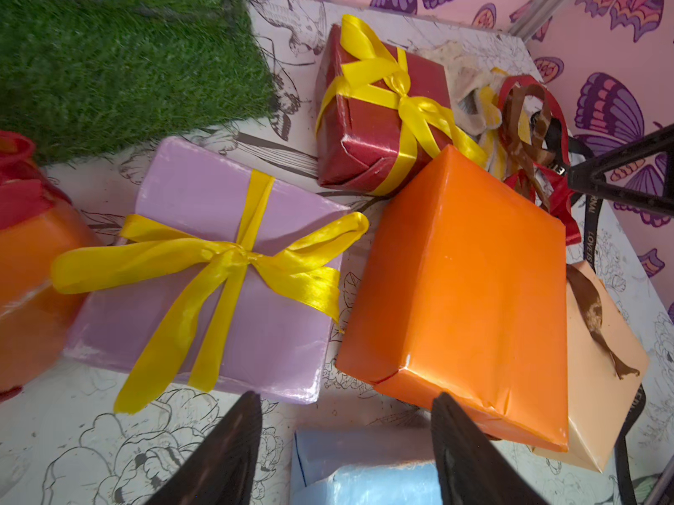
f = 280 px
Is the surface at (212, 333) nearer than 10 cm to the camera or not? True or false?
false

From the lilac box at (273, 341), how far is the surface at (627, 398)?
36.9 cm

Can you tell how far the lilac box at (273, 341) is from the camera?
Somewhere near 17.1 cm.

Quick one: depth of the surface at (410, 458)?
About 18.3 cm from the camera.

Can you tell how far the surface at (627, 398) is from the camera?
Approximately 28.3 cm.

